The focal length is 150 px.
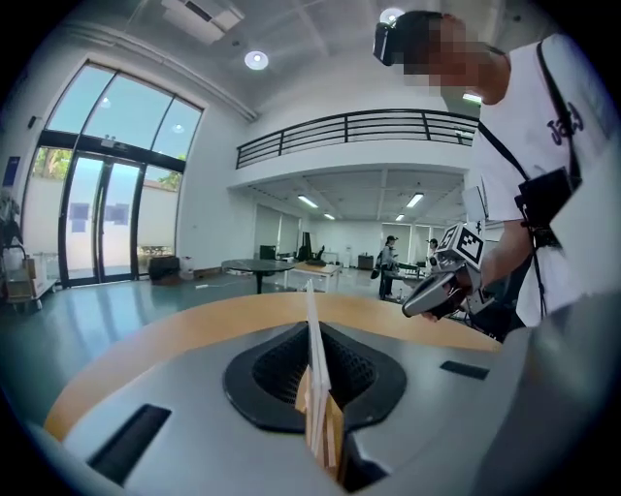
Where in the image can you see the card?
(310, 305)

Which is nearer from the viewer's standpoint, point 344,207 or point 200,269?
point 200,269

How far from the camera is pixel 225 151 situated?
10.228ft

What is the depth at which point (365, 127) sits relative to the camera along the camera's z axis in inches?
82.00

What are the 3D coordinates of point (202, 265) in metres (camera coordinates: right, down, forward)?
(-2.578, 0.305, 3.130)

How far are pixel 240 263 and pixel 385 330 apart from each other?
1365mm

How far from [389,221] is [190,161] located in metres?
6.397

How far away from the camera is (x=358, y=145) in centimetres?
204.7

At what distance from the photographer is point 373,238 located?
5.166 meters

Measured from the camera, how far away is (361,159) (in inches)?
81.01

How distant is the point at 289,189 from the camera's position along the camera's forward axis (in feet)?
13.355

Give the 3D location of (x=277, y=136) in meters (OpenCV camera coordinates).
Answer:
(-0.735, -2.791, 2.898)

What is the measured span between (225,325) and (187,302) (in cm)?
216.9

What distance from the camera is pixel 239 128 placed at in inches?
127.16

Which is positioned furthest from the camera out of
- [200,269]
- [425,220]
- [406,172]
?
[425,220]

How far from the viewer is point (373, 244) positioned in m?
5.181

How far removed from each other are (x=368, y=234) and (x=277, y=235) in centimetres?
351.9
